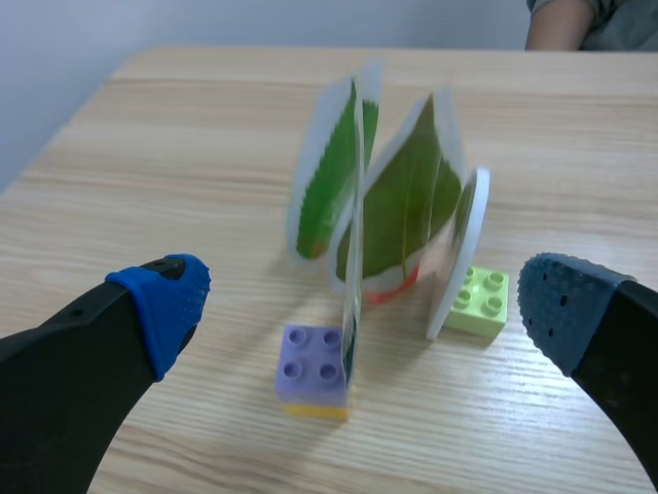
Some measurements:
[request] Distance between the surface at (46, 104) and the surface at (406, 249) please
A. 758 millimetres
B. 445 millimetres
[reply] B. 445 millimetres
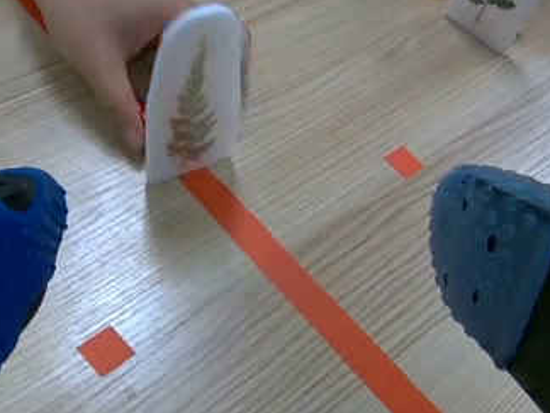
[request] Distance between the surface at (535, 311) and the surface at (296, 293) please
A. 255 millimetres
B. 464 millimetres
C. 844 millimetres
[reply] A. 255 millimetres
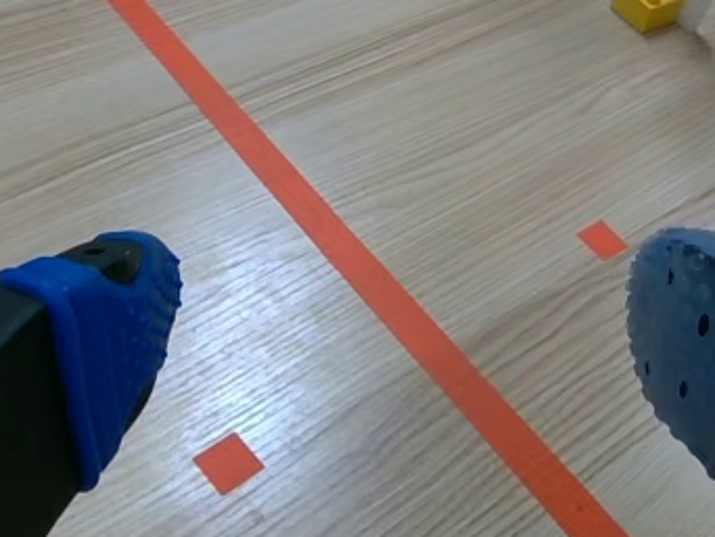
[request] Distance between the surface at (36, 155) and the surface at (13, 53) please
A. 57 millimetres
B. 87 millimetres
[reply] B. 87 millimetres
